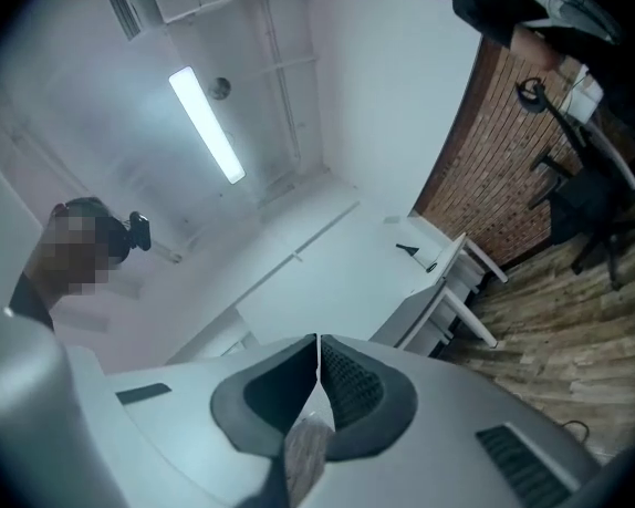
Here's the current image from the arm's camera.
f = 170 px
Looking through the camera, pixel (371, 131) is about 145.5 cm away.
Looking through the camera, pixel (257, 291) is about 190.0 cm away.
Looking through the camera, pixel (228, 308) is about 180.0 cm away.
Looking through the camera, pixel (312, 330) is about 166.5 cm away.
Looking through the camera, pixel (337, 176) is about 245.1 cm away.
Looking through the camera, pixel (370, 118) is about 135.3 cm away.
